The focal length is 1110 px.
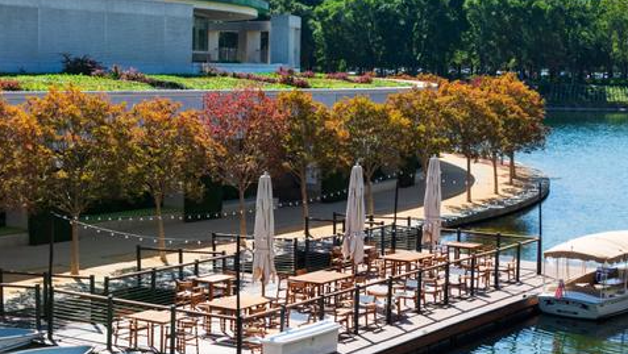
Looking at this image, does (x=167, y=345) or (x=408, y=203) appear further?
(x=408, y=203)

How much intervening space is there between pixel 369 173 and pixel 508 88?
21899mm

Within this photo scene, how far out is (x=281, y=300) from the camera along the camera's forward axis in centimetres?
3029

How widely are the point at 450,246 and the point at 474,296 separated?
3064 millimetres

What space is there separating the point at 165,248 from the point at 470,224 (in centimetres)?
1635

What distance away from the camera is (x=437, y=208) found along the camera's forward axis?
35.3 m

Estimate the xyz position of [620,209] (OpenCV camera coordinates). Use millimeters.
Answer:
(15793, 1696, 57071)

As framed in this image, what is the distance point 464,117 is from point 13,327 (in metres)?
31.9

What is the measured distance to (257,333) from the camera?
26.3 metres

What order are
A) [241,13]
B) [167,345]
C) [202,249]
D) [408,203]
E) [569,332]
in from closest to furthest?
[167,345] → [569,332] → [202,249] → [408,203] → [241,13]

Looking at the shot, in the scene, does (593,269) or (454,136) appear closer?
(593,269)

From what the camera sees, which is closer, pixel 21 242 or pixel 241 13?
pixel 21 242

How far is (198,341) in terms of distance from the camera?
26.2 metres

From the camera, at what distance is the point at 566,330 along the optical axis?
32372mm

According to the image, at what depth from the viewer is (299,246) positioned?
36.6 metres

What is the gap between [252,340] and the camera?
25975 millimetres

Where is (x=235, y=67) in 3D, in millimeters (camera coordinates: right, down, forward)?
(-4594, -6357, 64731)

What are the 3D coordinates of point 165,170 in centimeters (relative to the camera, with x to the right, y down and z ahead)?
(-476, -21, 3572)

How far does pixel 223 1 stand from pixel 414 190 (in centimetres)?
1612

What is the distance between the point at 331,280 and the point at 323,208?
21.1 metres

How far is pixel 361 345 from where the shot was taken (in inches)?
1060

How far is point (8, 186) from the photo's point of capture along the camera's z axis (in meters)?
30.0

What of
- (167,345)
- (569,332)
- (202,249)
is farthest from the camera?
(202,249)
